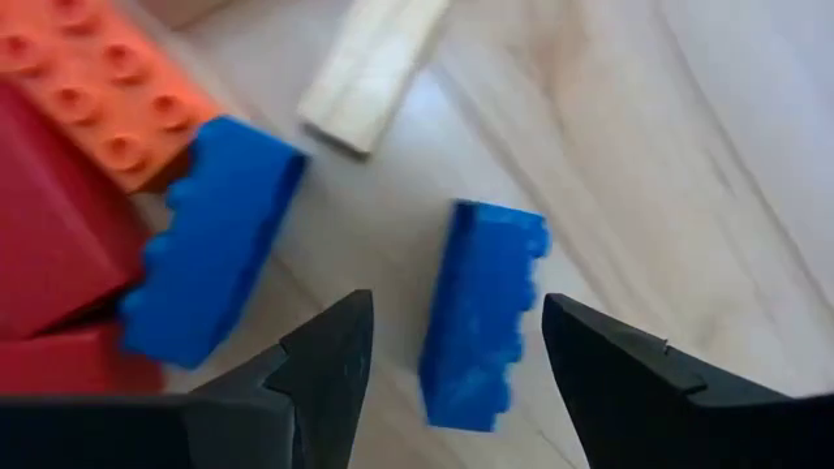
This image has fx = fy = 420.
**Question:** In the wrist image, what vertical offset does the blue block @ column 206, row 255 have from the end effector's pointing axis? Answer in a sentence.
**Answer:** In tool coordinates, the vertical delta from the gripper's pointing axis to the blue block @ column 206, row 255 is 15 millimeters up.

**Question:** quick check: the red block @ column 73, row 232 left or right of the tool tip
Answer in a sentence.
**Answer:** To center on the red block @ column 73, row 232, the arm must translate left.

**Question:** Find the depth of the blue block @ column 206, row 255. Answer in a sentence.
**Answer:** From the lens, the blue block @ column 206, row 255 is about 105 millimeters away.

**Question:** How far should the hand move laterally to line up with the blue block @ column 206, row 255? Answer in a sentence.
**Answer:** Relative to the jaws, the side-to-side position of the blue block @ column 206, row 255 is 65 millimeters left.

